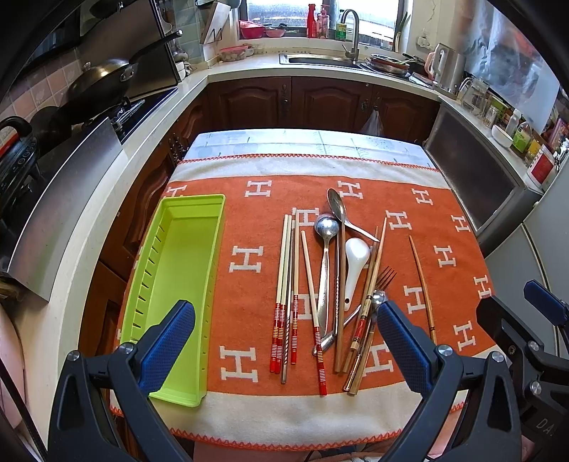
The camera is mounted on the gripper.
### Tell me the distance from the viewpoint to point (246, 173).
424 mm

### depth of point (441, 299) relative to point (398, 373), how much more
54 mm

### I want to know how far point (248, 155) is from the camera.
455 mm

